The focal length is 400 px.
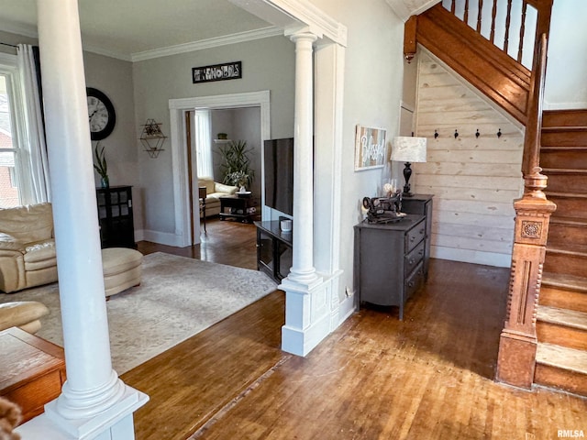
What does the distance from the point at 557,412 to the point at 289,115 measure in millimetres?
3634

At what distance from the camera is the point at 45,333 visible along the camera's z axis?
309 cm

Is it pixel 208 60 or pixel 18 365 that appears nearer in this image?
pixel 18 365

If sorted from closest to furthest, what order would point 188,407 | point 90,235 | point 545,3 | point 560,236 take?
point 90,235 → point 188,407 → point 560,236 → point 545,3

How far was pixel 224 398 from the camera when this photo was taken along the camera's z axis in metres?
2.32

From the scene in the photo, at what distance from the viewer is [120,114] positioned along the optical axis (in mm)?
5797

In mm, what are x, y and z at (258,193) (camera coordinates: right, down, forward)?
(-825, -611, 9328)

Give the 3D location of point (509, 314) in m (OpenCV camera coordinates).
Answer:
(1.33, 0.59, 2.46)

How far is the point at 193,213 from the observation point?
6047mm

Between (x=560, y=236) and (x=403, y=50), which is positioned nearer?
(x=560, y=236)

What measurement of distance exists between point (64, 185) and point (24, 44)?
177 inches

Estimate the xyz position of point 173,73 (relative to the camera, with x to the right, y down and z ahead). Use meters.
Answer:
(-1.64, -2.00, 5.47)

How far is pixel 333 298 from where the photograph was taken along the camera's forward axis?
3.17 m

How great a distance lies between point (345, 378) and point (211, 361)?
912mm

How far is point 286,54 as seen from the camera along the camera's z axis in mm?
4535

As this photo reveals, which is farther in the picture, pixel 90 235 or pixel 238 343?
pixel 238 343

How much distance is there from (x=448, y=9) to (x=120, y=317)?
470 centimetres

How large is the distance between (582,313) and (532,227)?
0.80 m

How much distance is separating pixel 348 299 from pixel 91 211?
8.16 feet

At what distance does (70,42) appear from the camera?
1298 millimetres

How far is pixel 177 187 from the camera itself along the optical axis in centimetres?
580

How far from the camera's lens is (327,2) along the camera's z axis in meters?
2.72

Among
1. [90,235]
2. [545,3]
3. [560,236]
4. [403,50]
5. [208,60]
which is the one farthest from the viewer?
[208,60]
